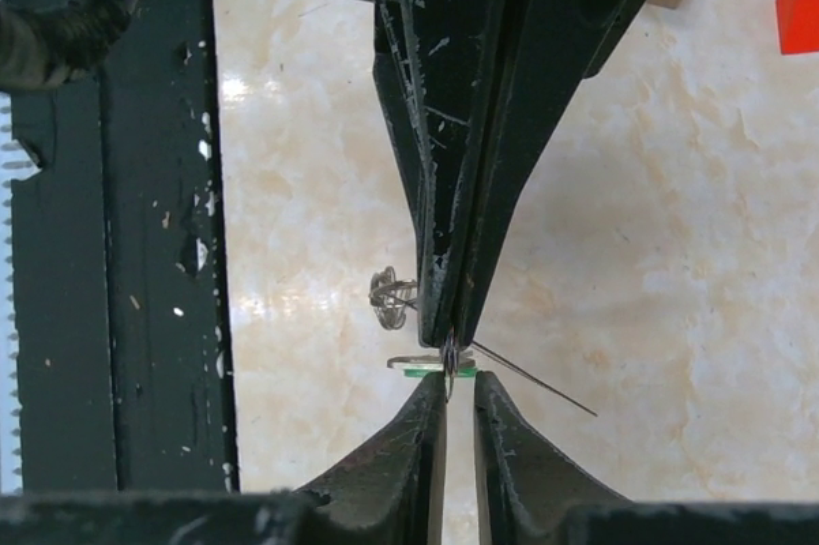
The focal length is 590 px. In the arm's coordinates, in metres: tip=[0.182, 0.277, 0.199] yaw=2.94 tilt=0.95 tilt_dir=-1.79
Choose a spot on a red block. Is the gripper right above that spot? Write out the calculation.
Red block: at (803, 4)
Spot straight below the gripper: (459, 366)
Error right in the image: about 0.191 m
Error up in the image: about 0.204 m
Image right, in the arm's axes = (cos(yaw), sin(yaw)) = (cos(2.94), sin(2.94)) = (-0.980, 0.200)
Image up, in the arm's axes = (-sin(yaw), cos(yaw)) = (-0.200, -0.980)
Move = error right * image right + error up * image up = 0.191 * (-0.980, 0.200) + 0.204 * (-0.200, -0.980) = (-0.228, -0.162) m
Target = tip + move = (0.182, 0.277) + (-0.228, -0.162) = (-0.046, 0.115) m
Length of the move = sqrt((-0.228)^2 + (-0.162)^2) = 0.280 m
Lined up (within 0.02 m)? 0.280 >= 0.02, so no
